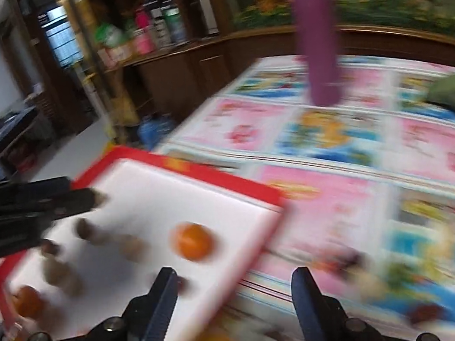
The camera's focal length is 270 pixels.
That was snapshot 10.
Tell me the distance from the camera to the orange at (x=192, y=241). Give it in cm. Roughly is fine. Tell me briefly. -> Roughly 20 cm from the viewpoint.
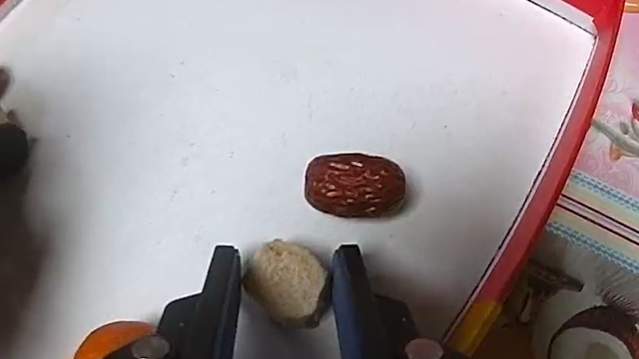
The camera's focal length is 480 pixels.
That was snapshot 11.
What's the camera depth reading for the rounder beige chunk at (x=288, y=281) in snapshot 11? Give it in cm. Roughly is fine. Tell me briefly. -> About 11 cm from the camera.
